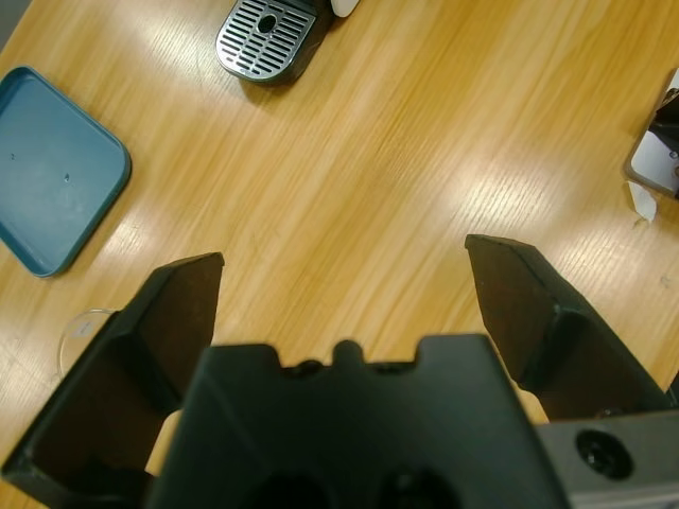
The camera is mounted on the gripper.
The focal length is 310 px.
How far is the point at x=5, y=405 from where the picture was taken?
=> Maybe 333 millimeters.
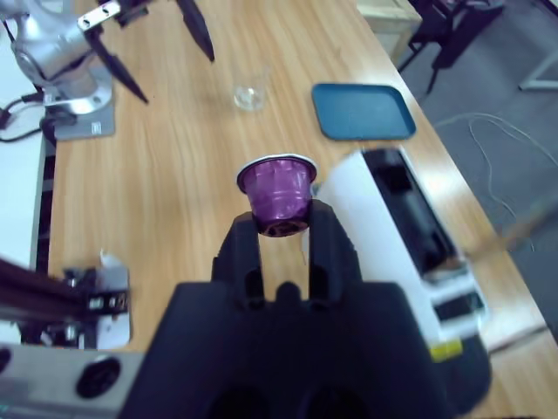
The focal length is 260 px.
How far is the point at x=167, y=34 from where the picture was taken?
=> Maybe 622 millimeters.
